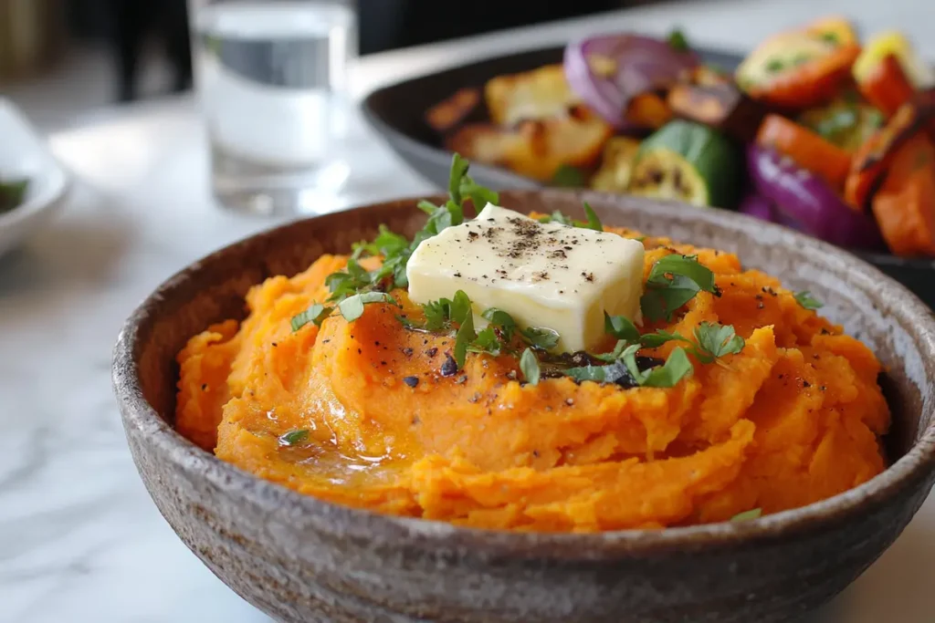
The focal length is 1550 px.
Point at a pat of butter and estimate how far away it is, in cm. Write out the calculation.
Pixel: (533, 273)
Edge pixels: (410, 258), (641, 289)
Apparent span = √((641 - 410)² + (289 - 258)²) = 233 px
True span ≈ 4.6 cm
Distance = focal length · true span / apparent span = 1550 · 4.6 / 233 = 30.6 cm
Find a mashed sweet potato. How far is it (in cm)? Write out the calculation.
Pixel: (535, 430)
Edge pixels: (182, 401), (888, 424)
Apparent span = √((888 - 182)² + (424 - 401)²) = 706 px
True span ≈ 13.4 cm
Distance = focal length · true span / apparent span = 1550 · 13.4 / 706 = 29.4 cm
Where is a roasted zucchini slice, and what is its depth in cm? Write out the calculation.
Pixel: (688, 166)
Edge pixels: (635, 160), (740, 172)
Apparent span = √((740 - 635)² + (172 - 160)²) = 106 px
True span ≈ 3.3 cm
Distance = focal length · true span / apparent span = 1550 · 3.3 / 106 = 48.3 cm
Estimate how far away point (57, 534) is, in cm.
34.4
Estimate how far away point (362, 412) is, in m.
0.299
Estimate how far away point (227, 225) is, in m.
0.516
